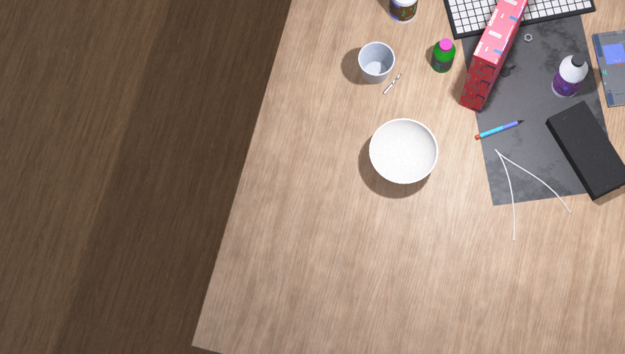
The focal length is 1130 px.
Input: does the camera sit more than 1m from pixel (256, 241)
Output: Yes.
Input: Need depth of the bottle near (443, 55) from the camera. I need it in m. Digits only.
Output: 2.68
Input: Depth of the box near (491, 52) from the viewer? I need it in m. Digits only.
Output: 2.45
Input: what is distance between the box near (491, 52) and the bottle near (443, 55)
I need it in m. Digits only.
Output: 0.24
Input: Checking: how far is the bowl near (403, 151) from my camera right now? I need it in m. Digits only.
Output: 2.70
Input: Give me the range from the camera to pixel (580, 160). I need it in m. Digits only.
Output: 2.65
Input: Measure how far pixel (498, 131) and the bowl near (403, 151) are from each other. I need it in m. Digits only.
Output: 0.23
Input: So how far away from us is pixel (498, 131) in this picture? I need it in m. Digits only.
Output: 2.71
